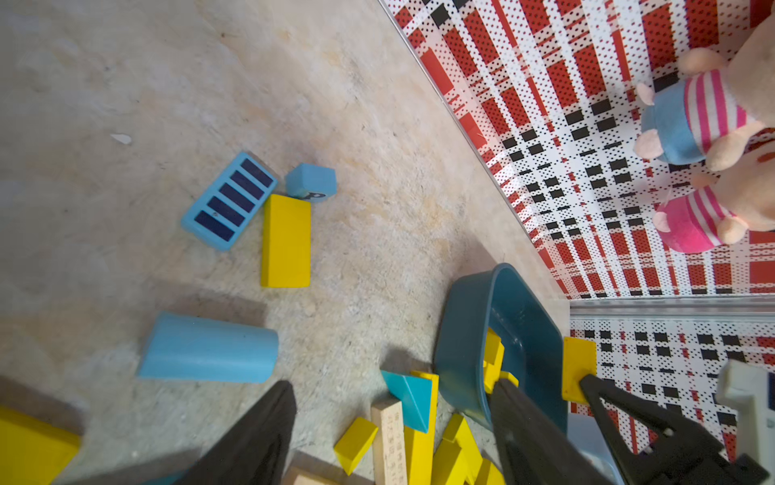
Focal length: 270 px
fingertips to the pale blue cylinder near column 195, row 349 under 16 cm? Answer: Yes
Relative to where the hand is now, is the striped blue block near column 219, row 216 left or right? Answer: Left
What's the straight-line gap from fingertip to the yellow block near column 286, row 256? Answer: About 0.126 m
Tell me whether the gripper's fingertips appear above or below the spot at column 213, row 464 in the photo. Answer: Above
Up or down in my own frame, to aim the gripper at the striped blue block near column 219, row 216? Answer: Up
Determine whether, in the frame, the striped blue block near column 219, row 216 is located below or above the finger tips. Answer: Above
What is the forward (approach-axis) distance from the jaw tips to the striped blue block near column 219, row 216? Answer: About 0.091 m
